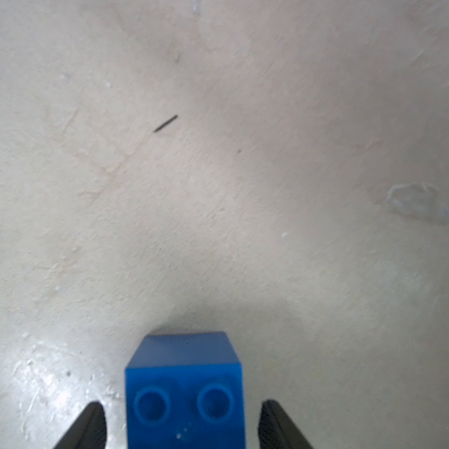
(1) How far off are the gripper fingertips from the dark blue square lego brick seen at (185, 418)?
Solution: 0.015 m
